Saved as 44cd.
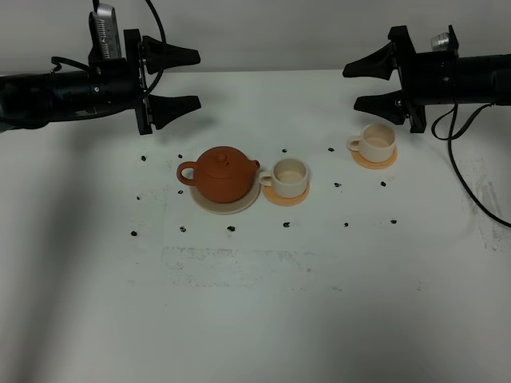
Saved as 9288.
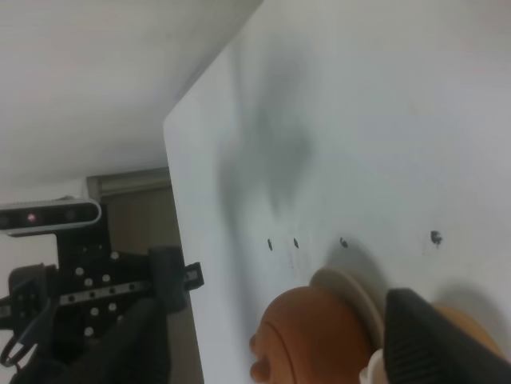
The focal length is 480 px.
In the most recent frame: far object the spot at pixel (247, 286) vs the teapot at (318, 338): the spot at pixel (247, 286)
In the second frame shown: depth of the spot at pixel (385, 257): 33.4cm
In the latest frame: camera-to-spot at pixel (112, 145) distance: 91.4cm
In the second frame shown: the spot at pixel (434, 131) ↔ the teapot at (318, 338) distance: 15.0cm
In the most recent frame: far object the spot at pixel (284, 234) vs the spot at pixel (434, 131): the spot at pixel (284, 234)
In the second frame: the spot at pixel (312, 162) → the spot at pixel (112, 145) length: 58.9cm
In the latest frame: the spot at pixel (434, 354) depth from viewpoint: 9.0cm
